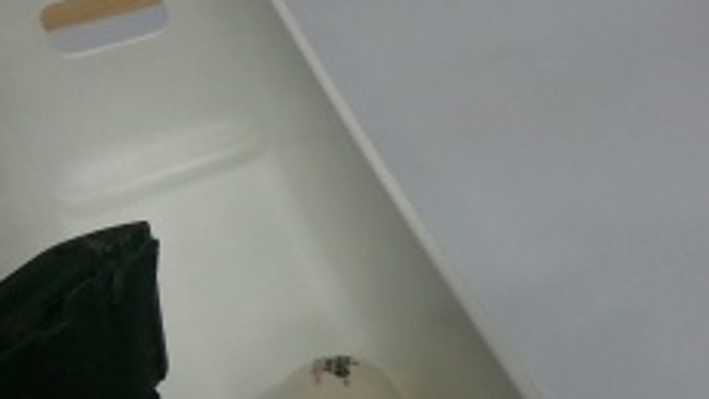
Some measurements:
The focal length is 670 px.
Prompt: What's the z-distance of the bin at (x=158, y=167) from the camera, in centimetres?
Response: 28.6 centimetres

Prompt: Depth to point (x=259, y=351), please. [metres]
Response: 0.236 metres

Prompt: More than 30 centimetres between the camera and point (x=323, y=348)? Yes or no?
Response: No

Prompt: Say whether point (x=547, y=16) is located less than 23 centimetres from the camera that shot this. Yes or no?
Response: No

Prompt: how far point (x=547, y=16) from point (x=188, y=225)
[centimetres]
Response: 21.1 centimetres

